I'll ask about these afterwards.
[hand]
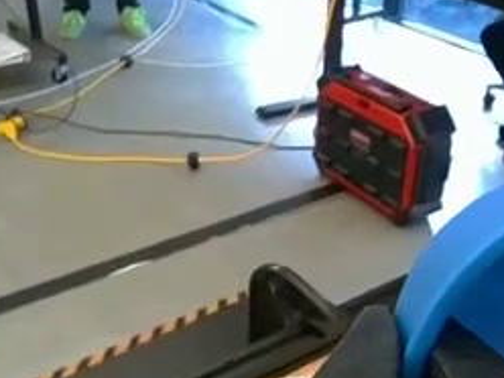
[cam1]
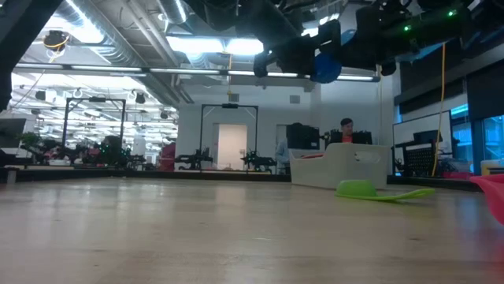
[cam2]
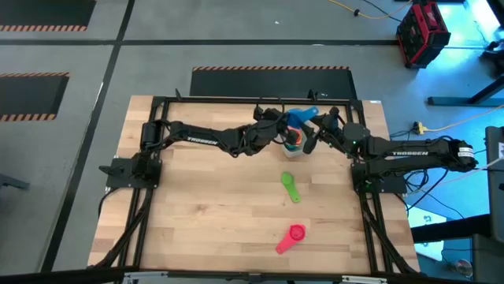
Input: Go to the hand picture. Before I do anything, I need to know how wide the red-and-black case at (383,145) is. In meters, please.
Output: 0.40 m
